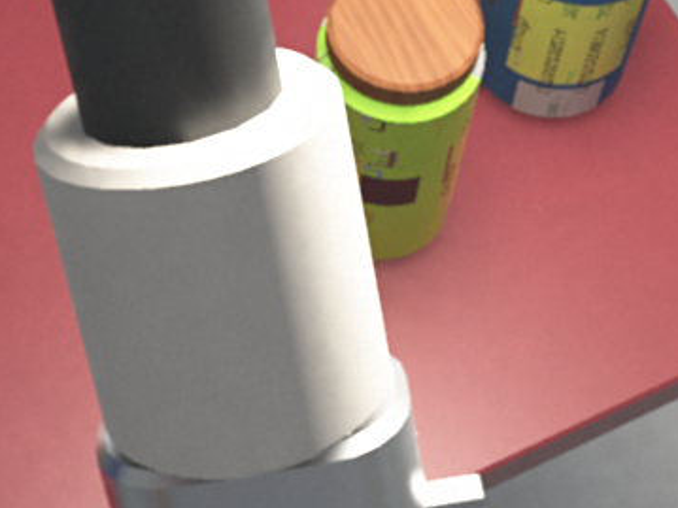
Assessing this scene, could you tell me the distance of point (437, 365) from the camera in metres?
0.83

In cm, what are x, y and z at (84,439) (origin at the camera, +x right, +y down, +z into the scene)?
(-10.9, 7.9, 80.6)

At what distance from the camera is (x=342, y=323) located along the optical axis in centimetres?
38.5

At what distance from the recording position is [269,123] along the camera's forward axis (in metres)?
0.37

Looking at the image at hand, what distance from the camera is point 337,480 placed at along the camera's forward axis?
0.40 m

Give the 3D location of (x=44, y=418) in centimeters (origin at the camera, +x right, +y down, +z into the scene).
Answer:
(-12.6, 7.1, 81.0)

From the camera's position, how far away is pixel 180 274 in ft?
1.20

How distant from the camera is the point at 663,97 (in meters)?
0.91

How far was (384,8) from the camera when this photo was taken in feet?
2.45

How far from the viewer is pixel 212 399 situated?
1.243 feet

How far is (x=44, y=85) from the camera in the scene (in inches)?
34.96

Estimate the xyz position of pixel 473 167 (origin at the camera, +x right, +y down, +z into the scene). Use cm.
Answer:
(6.2, -4.0, 88.3)
